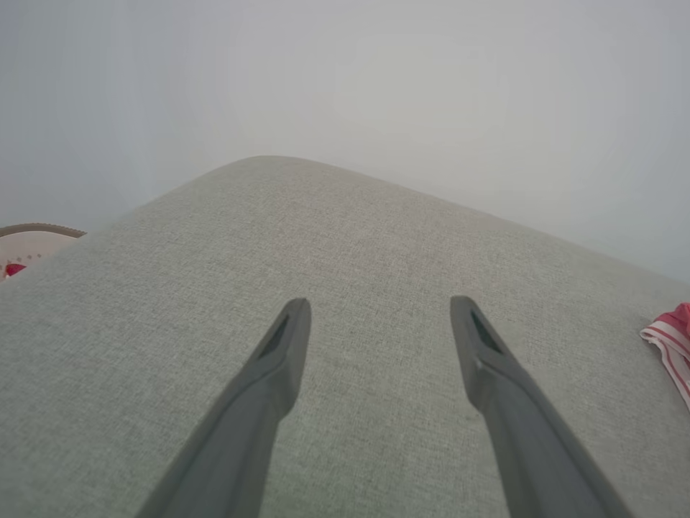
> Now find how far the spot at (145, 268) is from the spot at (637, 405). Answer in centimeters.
approximately 34.4 cm
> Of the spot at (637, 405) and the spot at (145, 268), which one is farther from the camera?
the spot at (145, 268)
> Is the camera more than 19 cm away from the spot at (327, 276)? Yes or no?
yes
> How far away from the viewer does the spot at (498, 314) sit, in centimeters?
approximately 25.6 cm
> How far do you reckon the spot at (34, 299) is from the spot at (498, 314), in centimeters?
approximately 30.8 cm
